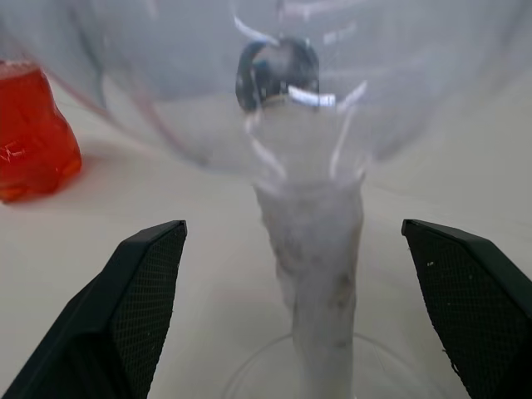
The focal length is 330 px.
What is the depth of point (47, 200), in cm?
25.5
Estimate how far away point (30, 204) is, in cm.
25.1
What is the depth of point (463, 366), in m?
0.07
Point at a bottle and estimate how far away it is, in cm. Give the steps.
Location: (39, 150)
Edge pixels: (40, 70), (40, 194)
Apparent size = 194 - 70 = 124 px
True size ≈ 9.0 cm
Depth = focal length · true size / apparent size = 330 · 9.0 / 124 = 24.0 cm
